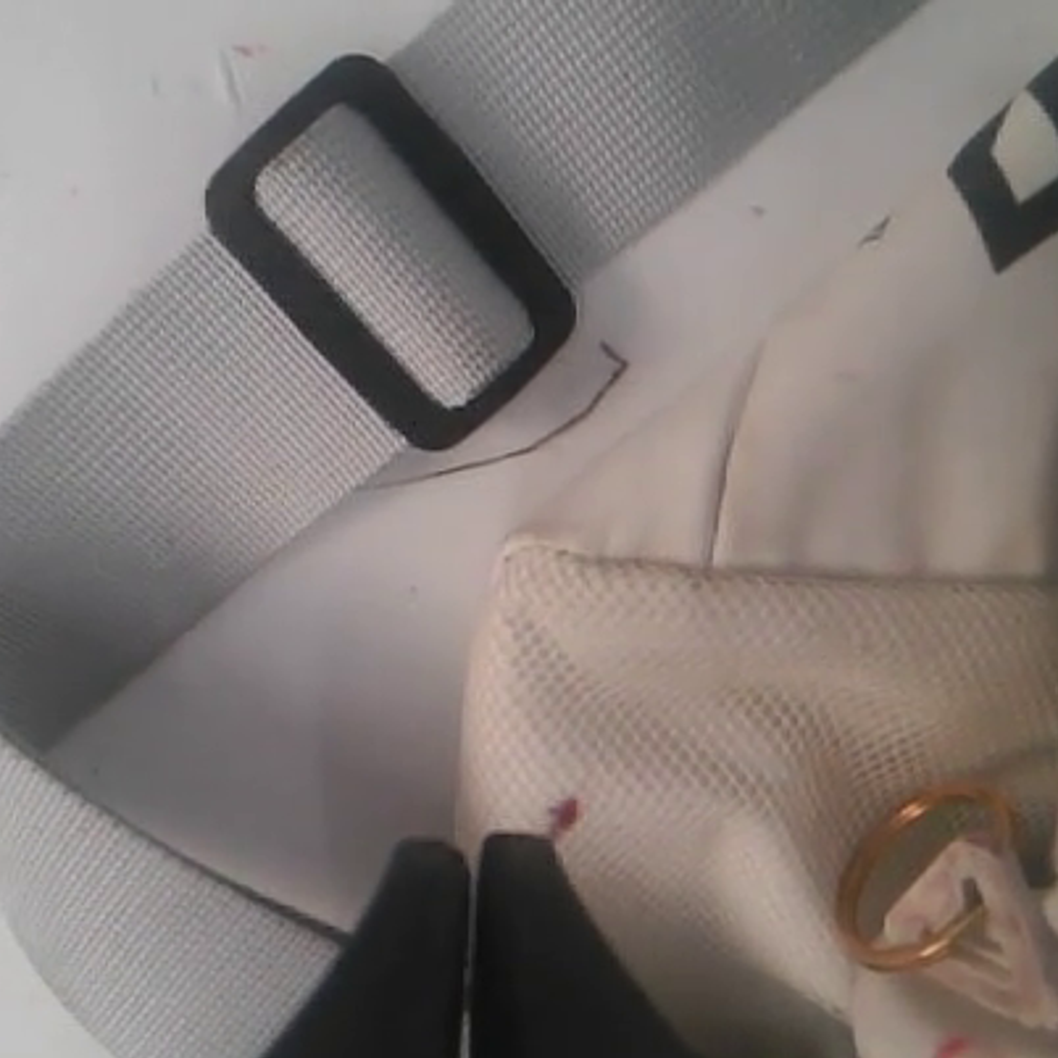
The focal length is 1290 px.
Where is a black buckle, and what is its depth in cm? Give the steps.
Position in the image: (361, 85)
Opposite edges: (272, 118), (515, 392)
Apparent size = √((515 - 272)² + (392 - 118)²) = 366 px
True size ≈ 4.3 cm
Depth = focal length × true size / apparent size = 1290 × 4.3 / 366 = 15.2 cm
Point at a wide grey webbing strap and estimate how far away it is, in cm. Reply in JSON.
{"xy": [196, 435], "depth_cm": 15.9}
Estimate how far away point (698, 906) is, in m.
0.181
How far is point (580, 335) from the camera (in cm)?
17.7
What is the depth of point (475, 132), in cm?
16.4
